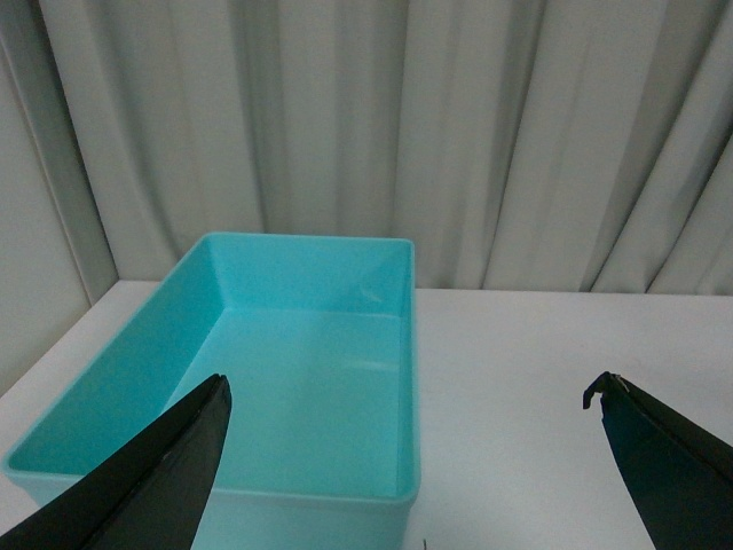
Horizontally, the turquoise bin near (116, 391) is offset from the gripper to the left.
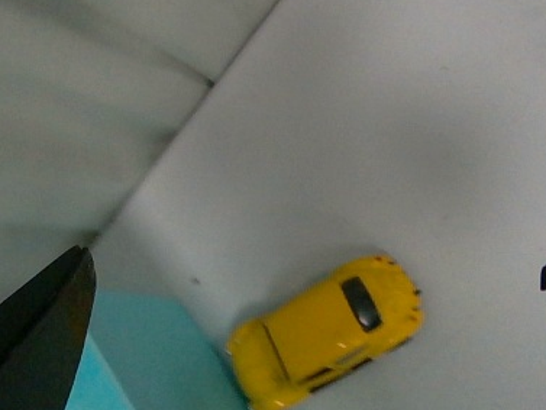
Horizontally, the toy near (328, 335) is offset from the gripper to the right.
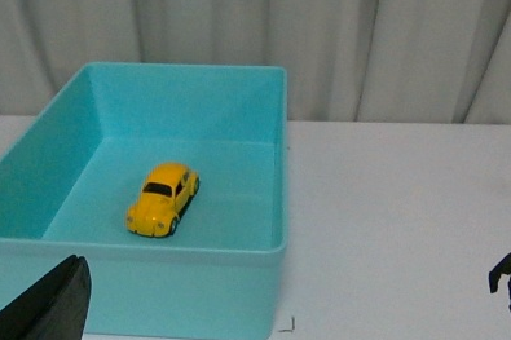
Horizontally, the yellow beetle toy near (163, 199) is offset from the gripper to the left.
